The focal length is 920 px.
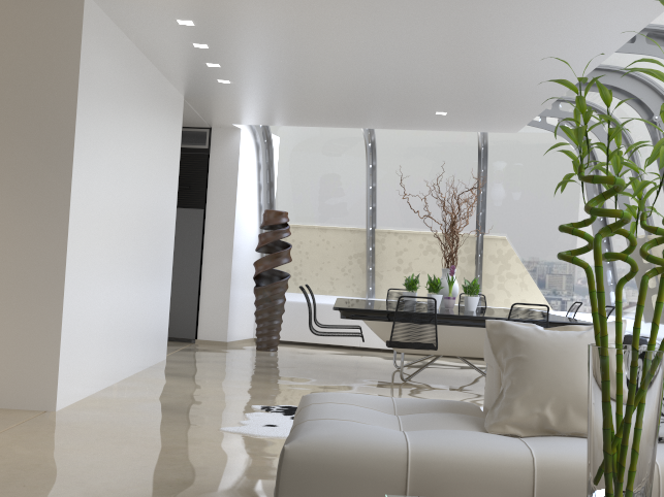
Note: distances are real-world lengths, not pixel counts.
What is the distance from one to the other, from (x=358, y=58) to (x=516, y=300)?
592 cm

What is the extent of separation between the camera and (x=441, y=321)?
842cm

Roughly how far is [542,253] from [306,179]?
3494 millimetres

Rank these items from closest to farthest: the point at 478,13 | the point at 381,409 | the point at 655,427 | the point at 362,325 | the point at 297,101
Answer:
the point at 655,427, the point at 381,409, the point at 478,13, the point at 297,101, the point at 362,325

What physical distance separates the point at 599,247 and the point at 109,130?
566cm

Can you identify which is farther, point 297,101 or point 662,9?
point 297,101

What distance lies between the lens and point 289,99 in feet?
32.6

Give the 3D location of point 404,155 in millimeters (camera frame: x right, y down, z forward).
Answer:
(1003, -1293, 12661)

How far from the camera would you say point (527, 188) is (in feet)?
40.4

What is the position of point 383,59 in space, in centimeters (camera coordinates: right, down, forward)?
(44, -160, 774)

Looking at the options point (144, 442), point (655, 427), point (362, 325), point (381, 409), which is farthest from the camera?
point (362, 325)

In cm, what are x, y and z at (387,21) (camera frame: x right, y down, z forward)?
(40, -163, 657)

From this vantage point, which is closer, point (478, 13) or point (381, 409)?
point (381, 409)

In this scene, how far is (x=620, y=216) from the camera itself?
2.24m

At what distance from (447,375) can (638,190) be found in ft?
26.5

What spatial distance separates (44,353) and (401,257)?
7229 mm

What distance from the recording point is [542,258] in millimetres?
12493

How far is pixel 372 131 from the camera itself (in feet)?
41.1

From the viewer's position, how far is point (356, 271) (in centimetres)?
1320

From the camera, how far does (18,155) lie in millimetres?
6437

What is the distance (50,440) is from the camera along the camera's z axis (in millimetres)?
5380

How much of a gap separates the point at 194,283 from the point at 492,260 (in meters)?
4.07

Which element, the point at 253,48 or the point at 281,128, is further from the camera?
the point at 281,128
